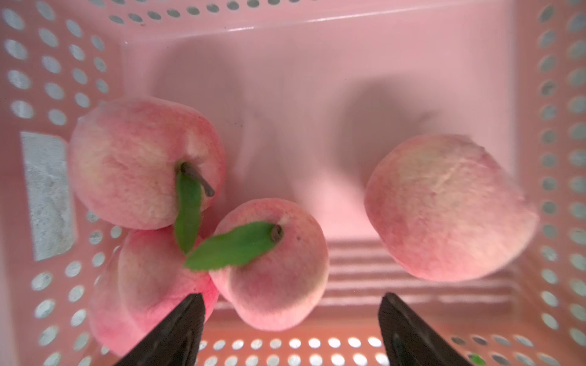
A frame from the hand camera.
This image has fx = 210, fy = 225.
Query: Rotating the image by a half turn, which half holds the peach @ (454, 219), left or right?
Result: left
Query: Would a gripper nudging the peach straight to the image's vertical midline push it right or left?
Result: left
